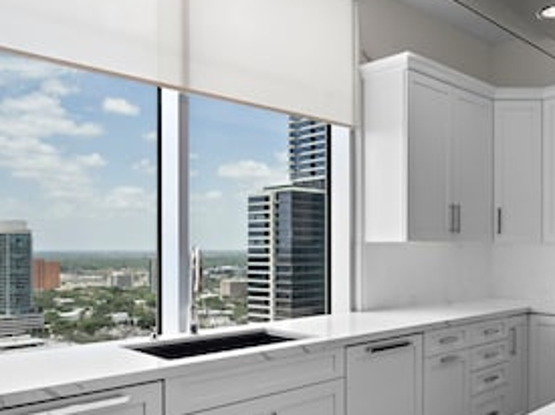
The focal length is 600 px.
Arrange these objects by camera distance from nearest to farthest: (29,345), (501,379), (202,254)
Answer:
(29,345), (202,254), (501,379)

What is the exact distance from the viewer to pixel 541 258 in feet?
13.0

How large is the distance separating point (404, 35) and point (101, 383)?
2.81 m

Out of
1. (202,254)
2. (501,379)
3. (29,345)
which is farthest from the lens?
(501,379)

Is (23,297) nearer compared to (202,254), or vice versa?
(23,297)

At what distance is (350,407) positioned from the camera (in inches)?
99.8

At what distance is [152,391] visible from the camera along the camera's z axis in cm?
193

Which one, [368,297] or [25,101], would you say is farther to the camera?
[368,297]

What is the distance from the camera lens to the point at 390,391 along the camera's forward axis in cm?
272

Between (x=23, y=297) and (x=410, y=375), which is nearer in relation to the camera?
(x=23, y=297)

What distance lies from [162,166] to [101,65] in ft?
1.73

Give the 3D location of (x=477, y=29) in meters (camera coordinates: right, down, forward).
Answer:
(1.40, -1.24, 4.14)

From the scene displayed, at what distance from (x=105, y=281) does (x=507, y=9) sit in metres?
1.95

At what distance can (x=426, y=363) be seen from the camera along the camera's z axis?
9.54ft

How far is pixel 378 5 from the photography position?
358cm

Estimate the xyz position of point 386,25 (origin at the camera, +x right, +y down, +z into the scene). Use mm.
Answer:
(665, -1084, 3626)

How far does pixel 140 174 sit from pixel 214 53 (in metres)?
0.63

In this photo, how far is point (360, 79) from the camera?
11.3 feet

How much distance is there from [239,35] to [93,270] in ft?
4.07

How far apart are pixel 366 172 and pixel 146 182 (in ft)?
4.25

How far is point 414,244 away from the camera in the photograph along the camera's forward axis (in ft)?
12.4

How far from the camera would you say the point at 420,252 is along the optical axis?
12.4ft

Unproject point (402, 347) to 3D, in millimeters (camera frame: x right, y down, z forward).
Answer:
(602, 671, 2793)
